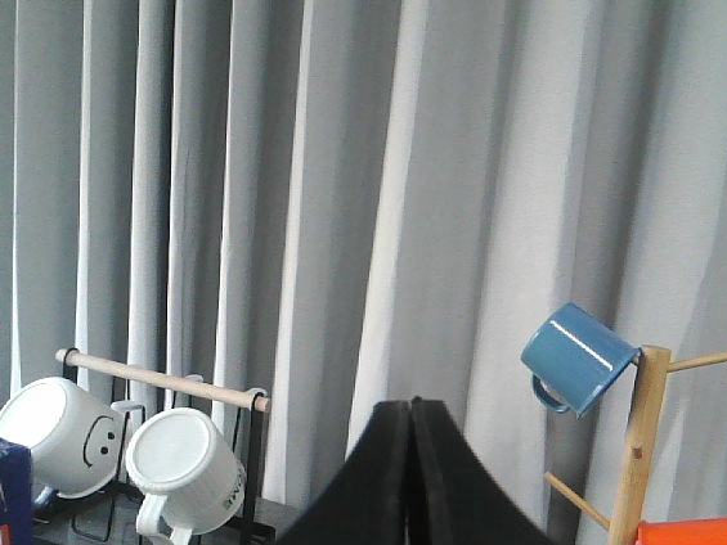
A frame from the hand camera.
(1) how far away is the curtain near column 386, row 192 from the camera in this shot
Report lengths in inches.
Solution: approx. 26.0 in
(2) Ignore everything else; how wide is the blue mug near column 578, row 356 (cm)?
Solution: approx. 7.0 cm
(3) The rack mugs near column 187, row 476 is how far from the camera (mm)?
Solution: approx. 523 mm
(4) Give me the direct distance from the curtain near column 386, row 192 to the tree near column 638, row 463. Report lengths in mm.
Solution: approx. 354 mm
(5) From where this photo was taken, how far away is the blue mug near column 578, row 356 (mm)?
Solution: approx. 488 mm
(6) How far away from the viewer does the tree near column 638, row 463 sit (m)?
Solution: approx. 0.490 m
